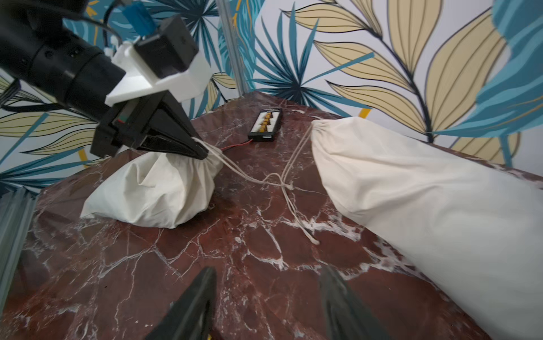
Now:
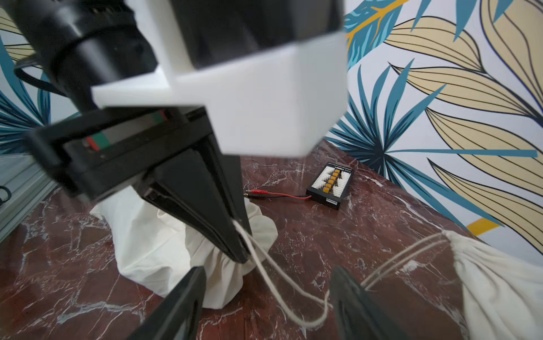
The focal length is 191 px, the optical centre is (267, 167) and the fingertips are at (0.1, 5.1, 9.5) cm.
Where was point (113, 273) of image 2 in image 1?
[123, 241]
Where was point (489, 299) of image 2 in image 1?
[320, 142]
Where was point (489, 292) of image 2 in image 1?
[320, 140]
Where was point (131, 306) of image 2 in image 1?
[146, 250]
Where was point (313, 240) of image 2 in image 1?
[258, 166]
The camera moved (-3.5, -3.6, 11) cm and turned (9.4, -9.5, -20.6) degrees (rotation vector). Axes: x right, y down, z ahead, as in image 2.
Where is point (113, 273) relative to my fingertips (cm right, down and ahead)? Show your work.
Same point in image 1: (123, 241)
Lens distortion: small
Corrected for the turn = (123, 241) rotated by (-9.4, 9.5, 20.6) degrees = (141, 220)
Parallax in y = 220 - 273 = -53 px
Pixels from centre = 220 - 167 = 53 px
Depth = (focal length * move down - pixels from centre * move ahead) / parallax = (191 * (-3.6) - 53 * 11) / (-53) = (-687.6 - 583) / (-53) = -1270.6 / (-53) = 24.0 cm
Right of the camera ≈ -19.3 cm
Down from the camera ≈ 12.5 cm
From the fingertips = (right, down, depth) - fingertips = (-19.3, 12.5, 24.0) - (0.1, 5.1, 9.5) = (-19.4, 7.4, 14.5) cm
Is that point where the fingertips would close? no
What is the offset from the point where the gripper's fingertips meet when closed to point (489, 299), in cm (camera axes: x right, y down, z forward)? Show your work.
Same point in image 1: (320, 142)
Lens distortion: small
Corrected for the turn = (320, 142) rotated by (-9.4, 9.5, 20.6) degrees = (356, 200)
Parallax in x = 356 - 489 = -133 px
Pixels from centre = 356 - 267 = 89 px
Depth = (focal length * move right - pixels from centre * move ahead) / parallax = (191 * (-3.5) - 89 * 11) / (-133) = (-668.5 - 979) / (-133) = -1647.5 / (-133) = 12.4 cm
Right of the camera ≈ 14.5 cm
Down from the camera ≈ 8.0 cm
From the fingertips = (right, down, depth) - fingertips = (14.5, 8.0, 12.4) - (0.1, 5.1, 9.5) = (14.4, 2.9, 2.9) cm
Is that point where the fingertips would close? no
